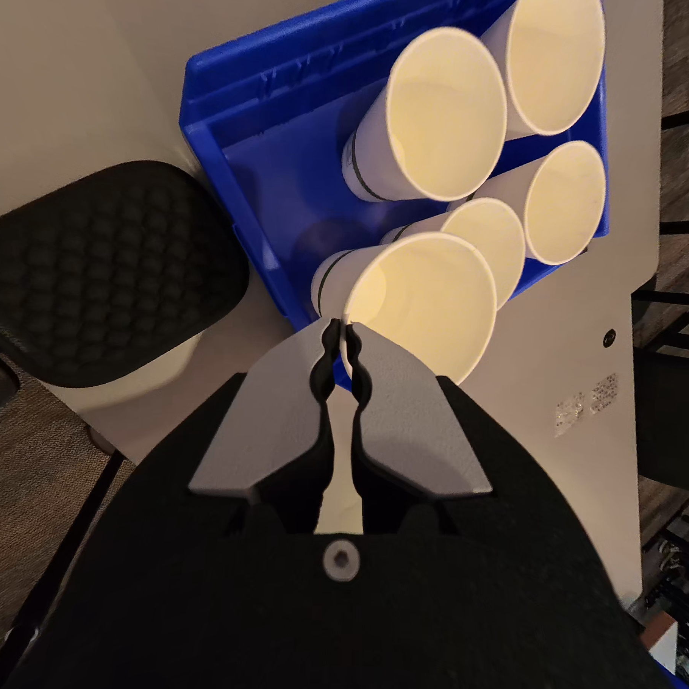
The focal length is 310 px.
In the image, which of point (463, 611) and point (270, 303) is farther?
point (270, 303)

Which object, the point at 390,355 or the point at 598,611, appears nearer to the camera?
the point at 598,611

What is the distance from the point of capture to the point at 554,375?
53.2 centimetres

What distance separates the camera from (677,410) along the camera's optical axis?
2.529 feet

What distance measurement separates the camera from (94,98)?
8.19 inches

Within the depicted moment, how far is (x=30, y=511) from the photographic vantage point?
0.884m

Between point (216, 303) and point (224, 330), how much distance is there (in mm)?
33

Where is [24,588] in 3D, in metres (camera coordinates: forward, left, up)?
(0.929, 0.998, -0.756)

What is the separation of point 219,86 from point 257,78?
0.93 inches

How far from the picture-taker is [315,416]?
0.079 m

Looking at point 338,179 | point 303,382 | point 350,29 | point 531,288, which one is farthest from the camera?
point 531,288

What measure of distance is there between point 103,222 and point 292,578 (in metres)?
0.261

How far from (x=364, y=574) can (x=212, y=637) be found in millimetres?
22

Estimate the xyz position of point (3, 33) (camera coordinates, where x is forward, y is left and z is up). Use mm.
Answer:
(186, 207, 188)

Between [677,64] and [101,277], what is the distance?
2338 mm

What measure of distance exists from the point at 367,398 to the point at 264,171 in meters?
0.242

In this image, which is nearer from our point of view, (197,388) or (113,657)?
(113,657)

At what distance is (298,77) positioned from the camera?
0.199 m

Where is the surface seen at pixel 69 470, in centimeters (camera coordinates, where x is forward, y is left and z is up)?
(89.8, 82.5, -37.6)

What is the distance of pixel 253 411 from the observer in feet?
0.264

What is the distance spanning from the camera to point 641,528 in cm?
271.4

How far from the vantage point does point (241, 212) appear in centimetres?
21.5

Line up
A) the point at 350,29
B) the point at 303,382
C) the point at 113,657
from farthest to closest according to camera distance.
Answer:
1. the point at 350,29
2. the point at 303,382
3. the point at 113,657
